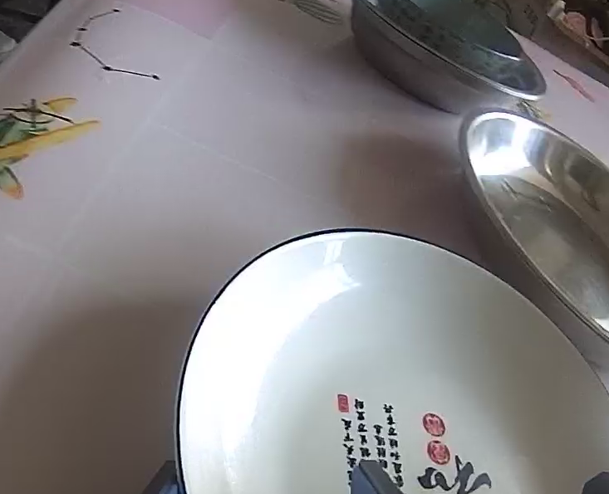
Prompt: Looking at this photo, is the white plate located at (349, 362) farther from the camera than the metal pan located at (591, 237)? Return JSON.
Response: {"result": false}

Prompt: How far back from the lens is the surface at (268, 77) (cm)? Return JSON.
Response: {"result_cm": 34.6}

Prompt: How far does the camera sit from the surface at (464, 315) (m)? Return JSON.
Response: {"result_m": 0.221}

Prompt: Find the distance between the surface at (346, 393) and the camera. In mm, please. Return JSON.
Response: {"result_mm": 192}

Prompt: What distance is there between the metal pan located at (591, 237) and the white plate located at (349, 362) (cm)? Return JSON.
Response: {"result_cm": 25.6}

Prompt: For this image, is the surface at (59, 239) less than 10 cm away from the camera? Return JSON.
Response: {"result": false}

